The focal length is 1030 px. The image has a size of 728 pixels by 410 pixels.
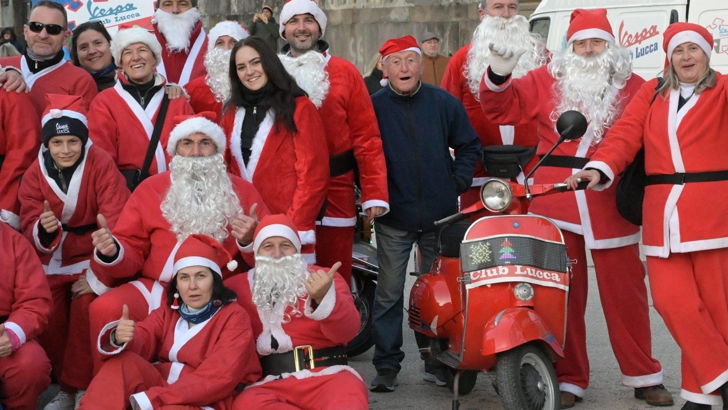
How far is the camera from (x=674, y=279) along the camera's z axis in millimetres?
5426

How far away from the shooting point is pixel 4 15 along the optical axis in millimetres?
23875

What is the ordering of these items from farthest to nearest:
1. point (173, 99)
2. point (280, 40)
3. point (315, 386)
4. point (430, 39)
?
point (280, 40) → point (430, 39) → point (173, 99) → point (315, 386)

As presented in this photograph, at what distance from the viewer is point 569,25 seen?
6.16 m

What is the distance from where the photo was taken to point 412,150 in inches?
248

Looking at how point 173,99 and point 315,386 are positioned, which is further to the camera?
point 173,99

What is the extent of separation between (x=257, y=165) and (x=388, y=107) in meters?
0.95

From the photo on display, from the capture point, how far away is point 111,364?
4.86 m

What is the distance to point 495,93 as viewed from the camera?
5.90m

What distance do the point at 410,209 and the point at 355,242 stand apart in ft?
4.17

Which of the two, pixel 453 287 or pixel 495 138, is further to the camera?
pixel 495 138

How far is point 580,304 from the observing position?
599 cm

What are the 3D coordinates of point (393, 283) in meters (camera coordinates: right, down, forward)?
(0.18, 0.48, 6.32)

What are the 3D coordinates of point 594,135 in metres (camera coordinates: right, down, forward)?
(1.33, -0.40, 5.94)

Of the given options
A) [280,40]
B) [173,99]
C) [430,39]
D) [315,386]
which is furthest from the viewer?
[280,40]

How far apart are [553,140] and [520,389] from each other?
1.64 m

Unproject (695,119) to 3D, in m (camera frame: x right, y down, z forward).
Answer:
(1.73, -0.45, 5.36)

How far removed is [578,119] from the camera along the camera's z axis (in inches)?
212

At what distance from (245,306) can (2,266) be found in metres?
1.27

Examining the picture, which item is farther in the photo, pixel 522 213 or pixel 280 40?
pixel 280 40

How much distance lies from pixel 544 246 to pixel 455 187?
1130 mm

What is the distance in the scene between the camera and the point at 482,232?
539 cm

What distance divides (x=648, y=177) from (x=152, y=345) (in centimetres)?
278
